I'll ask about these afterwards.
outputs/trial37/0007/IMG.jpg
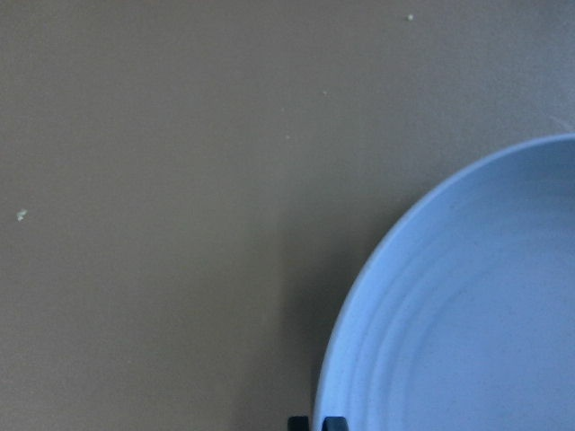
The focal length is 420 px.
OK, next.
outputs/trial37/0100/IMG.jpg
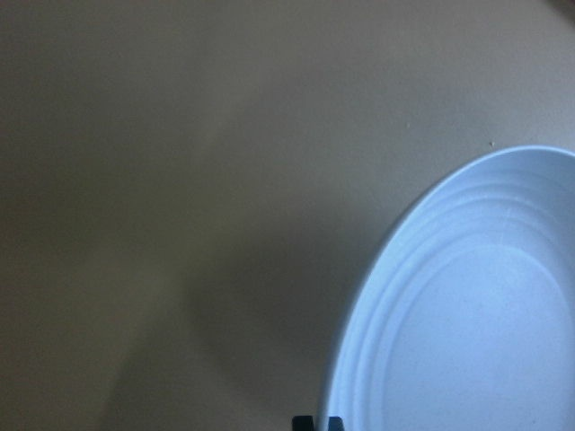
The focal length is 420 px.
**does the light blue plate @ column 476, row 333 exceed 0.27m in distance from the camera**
no

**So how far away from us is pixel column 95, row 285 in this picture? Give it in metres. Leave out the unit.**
0.193

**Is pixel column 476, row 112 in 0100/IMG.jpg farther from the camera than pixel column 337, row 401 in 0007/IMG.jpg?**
yes

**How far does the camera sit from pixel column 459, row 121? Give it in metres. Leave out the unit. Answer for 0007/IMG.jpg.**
0.179

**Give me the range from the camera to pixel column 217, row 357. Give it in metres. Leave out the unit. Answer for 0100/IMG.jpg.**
0.215

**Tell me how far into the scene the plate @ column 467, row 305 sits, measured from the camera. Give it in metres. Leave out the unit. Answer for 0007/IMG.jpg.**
0.177

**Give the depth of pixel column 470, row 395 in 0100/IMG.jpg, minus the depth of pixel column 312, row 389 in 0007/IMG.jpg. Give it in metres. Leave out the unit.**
0.028

